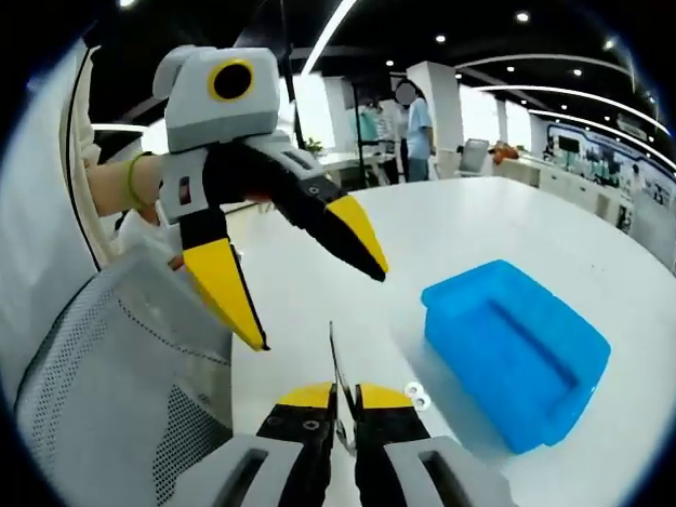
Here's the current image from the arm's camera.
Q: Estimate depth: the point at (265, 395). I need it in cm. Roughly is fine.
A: 17 cm, roughly.
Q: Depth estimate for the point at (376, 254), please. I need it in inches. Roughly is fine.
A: The depth is 4 in.
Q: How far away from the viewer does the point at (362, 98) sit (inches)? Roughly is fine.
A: About 60 in from the camera.
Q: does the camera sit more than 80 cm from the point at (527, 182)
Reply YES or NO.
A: YES
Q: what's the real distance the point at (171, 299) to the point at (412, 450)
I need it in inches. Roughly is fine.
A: The distance is about 10 in.
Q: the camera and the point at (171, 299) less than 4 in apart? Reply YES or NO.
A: NO
